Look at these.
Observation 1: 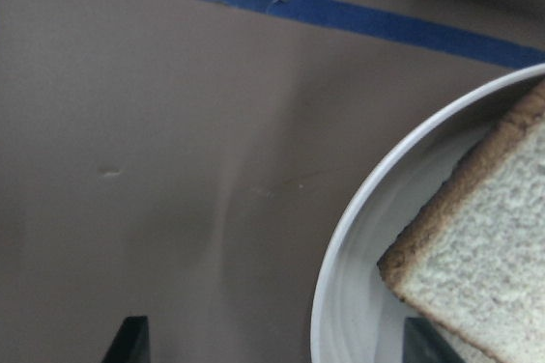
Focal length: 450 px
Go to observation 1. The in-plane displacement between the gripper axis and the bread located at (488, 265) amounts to 0.08 metres to the right and 0.02 metres up.
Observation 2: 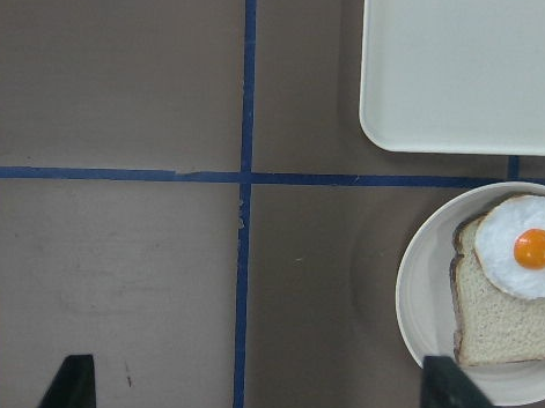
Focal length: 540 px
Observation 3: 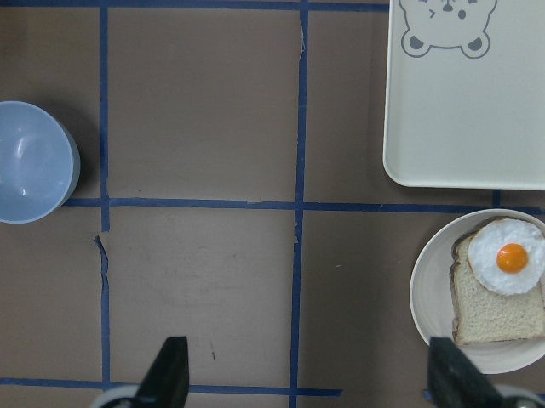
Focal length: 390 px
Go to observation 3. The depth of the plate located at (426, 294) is 0.48 metres.
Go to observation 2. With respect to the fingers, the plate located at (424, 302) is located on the right.
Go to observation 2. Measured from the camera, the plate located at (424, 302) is 0.48 metres away.
